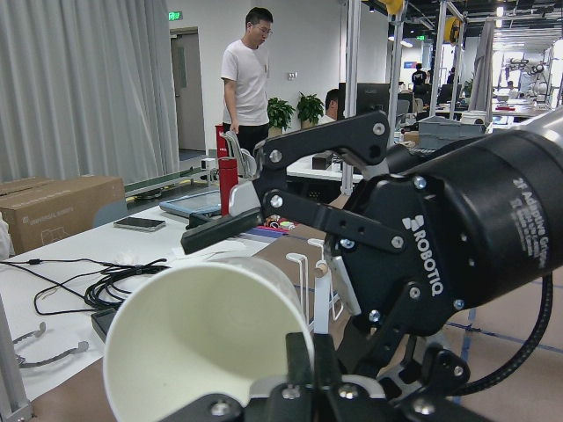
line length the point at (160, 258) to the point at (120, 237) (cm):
24
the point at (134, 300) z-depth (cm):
16
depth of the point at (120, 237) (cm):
128
